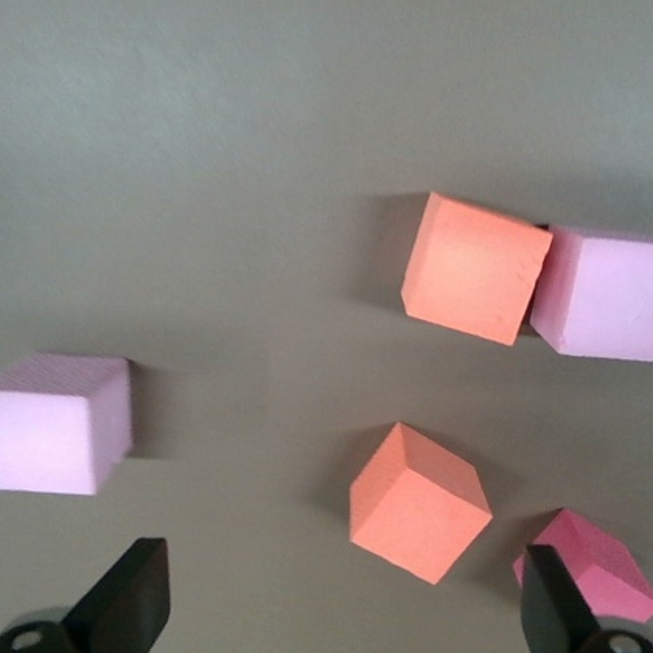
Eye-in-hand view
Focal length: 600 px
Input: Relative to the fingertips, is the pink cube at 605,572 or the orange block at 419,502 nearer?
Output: That would be the orange block.
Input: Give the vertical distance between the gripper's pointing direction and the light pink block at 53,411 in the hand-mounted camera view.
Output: 0.5in up in the wrist view.
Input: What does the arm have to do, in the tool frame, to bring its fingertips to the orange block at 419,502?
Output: Move the gripper 1.2in right, 1.8in down and 7.2in forward.
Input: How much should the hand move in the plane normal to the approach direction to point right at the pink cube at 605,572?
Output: The alignment correction needed for the pink cube at 605,572 in gripper coordinates is 5.8in right and 3.8in down.
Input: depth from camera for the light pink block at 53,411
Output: Roughly 12.8in from the viewpoint.
